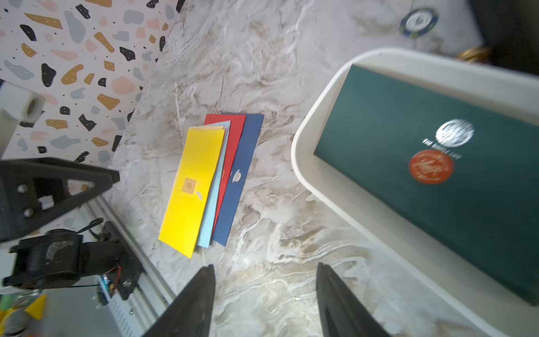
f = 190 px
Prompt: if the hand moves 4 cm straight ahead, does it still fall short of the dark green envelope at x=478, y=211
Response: Yes.

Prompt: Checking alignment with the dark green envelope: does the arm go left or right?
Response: Right.

